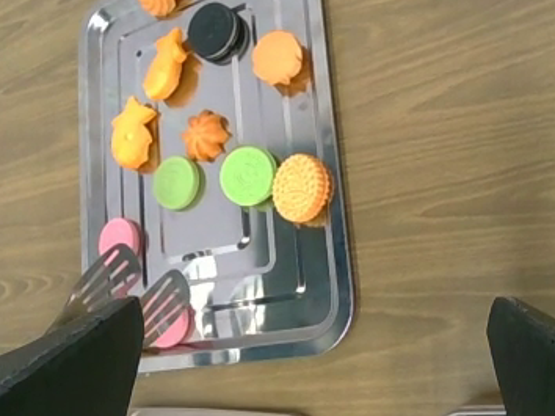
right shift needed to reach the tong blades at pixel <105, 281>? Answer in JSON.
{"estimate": false}
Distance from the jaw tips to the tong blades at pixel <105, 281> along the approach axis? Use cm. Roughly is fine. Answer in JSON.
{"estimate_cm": 23}
